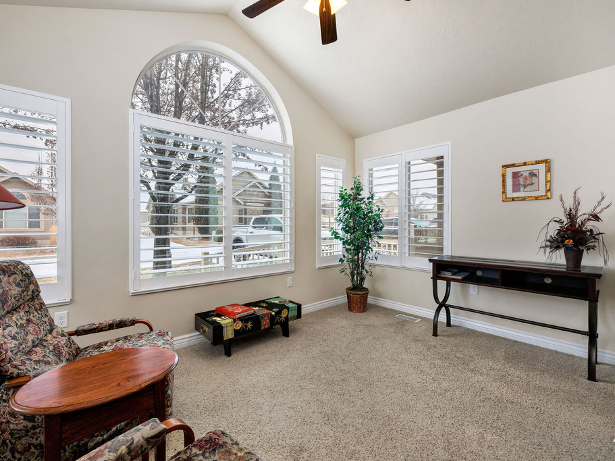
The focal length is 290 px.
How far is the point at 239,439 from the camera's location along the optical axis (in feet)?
5.40

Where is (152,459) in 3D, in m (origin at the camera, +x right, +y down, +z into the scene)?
(-0.81, 1.20, 1.50)

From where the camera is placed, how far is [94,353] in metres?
1.73

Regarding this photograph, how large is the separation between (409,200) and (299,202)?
146 cm

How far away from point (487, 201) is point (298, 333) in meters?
2.53

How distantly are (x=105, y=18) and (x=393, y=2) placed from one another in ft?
8.05

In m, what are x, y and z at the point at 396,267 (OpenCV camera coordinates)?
(1.23, 0.52, 4.12)

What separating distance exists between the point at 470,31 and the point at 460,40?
0.12 meters

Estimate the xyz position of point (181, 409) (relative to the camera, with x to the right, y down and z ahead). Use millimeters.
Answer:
(-821, 1160, 1874)

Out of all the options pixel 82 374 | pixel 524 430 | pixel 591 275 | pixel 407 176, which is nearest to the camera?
pixel 82 374

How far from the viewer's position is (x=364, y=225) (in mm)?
3931

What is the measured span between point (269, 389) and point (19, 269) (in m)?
1.76

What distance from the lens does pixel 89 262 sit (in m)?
2.33

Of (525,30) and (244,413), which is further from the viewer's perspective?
(525,30)

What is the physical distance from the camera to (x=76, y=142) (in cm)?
227

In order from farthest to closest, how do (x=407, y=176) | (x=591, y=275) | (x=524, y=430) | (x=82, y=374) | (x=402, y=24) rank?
(x=407, y=176)
(x=402, y=24)
(x=591, y=275)
(x=524, y=430)
(x=82, y=374)

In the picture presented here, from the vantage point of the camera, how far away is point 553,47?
2.55 m

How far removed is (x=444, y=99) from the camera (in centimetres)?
339

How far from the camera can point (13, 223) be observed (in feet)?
6.65

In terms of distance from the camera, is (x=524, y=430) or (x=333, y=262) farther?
(x=333, y=262)

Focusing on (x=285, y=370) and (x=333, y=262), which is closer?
(x=285, y=370)

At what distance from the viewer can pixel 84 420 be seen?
1066 millimetres

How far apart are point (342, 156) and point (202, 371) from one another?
3.35 m
